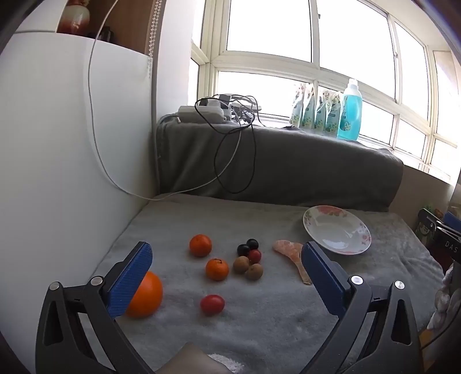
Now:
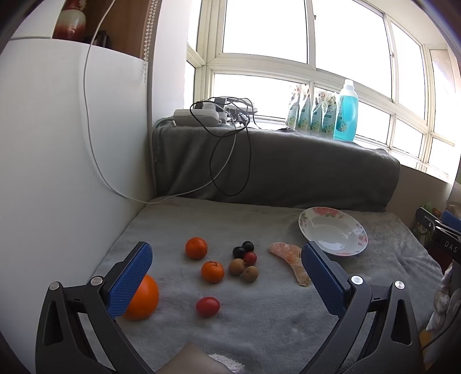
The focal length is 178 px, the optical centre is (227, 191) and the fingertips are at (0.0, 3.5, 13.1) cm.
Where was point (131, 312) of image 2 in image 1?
[133, 310]
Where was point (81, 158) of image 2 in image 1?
[84, 153]
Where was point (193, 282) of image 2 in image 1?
[197, 279]
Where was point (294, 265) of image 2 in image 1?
[298, 264]
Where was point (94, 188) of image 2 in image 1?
[97, 183]
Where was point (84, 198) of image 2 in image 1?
[86, 193]
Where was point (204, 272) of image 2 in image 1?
[208, 269]
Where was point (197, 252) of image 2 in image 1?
[202, 249]
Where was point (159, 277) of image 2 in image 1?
[163, 275]
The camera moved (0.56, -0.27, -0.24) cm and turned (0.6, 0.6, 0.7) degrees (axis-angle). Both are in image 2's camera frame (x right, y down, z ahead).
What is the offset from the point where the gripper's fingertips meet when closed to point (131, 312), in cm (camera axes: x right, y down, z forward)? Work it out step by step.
Same point in image 1: (133, 310)
Lens distortion: too large to triangulate
Depth by eye ≈ 15.5 cm
Right of the camera ≈ -11.7 cm
Down from the camera ≈ 14.8 cm
Offset = (right, down, depth) - fingertips = (-11.7, 14.8, 15.5) - (0.0, 3.5, 13.1) = (-11.7, 11.3, 2.4) cm
Between the fingers? no
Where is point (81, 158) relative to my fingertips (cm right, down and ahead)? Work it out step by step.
Same point in image 1: (84, 153)
Lens distortion: too large to triangulate
Depth by eye ≈ 21.0 cm
Right of the camera ≈ -23.3 cm
Down from the camera ≈ -5.2 cm
Offset = (right, down, depth) - fingertips = (-23.3, -5.2, 21.0) - (0.0, 3.5, 13.1) = (-23.3, -8.7, 7.9) cm
Between the fingers? no
